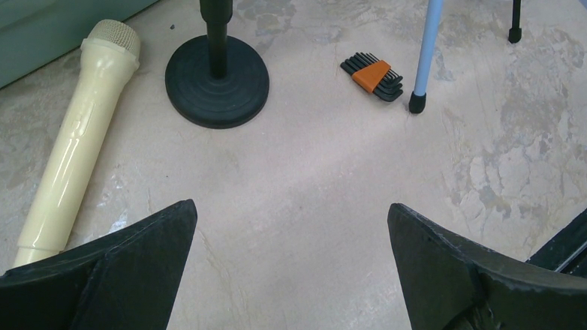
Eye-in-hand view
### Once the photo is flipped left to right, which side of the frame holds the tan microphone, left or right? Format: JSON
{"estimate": "right"}

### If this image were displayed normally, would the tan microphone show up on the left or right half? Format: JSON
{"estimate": "left"}

